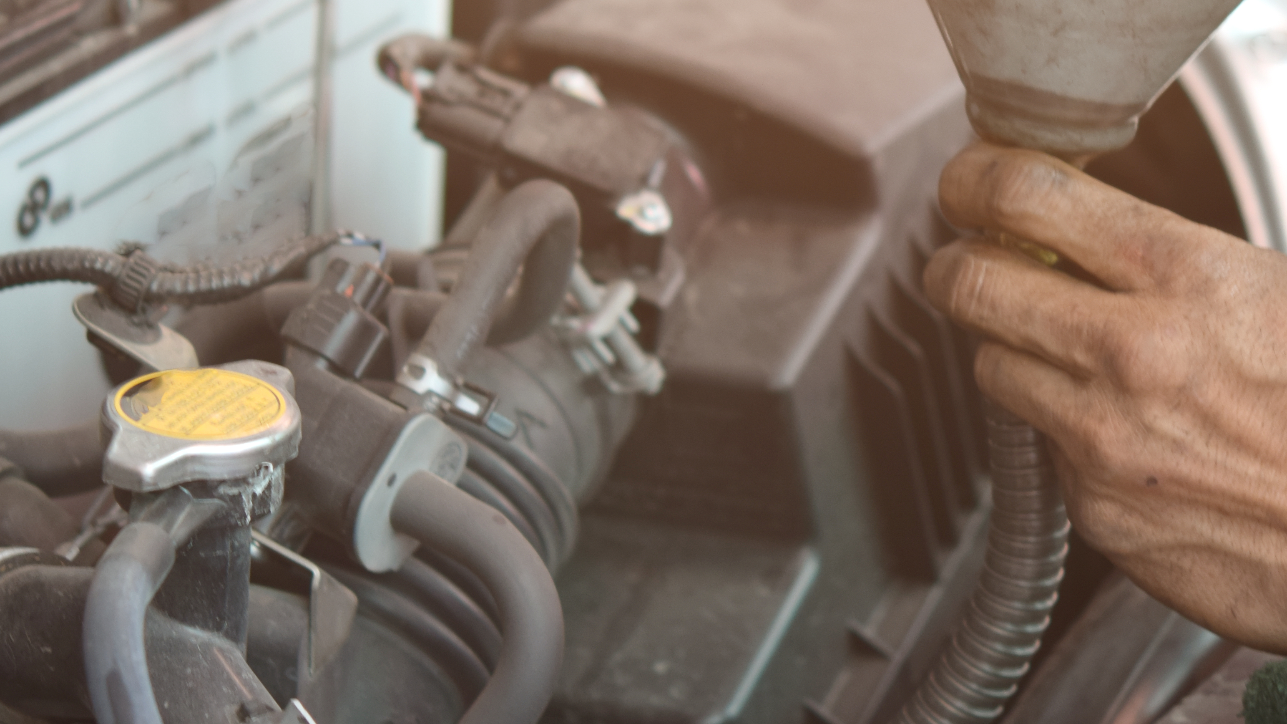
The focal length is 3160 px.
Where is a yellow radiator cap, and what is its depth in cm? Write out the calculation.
Location: (199, 425)
Opposite edges: (106, 445), (294, 407)
Apparent size = √((294 - 106)² + (445 - 407)²) = 192 px
Actual size ≈ 4.7 cm
Depth = focal length · actual size / apparent size = 3160 · 4.7 / 192 = 77.4 cm
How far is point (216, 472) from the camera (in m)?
0.763
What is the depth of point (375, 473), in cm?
82.4
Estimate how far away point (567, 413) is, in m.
0.960
